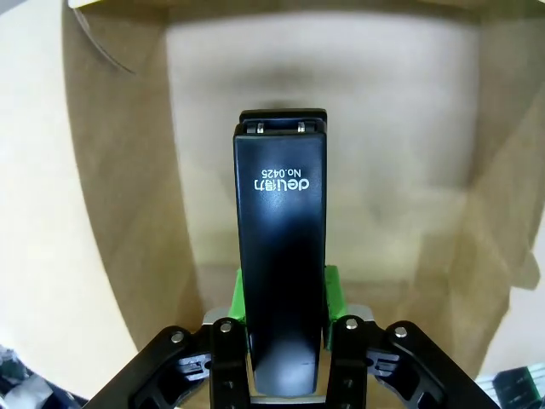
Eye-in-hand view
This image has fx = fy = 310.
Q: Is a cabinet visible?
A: no
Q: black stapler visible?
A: yes
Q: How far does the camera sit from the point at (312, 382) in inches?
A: 4.8 inches
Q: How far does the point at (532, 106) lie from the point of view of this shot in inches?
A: 3.7 inches
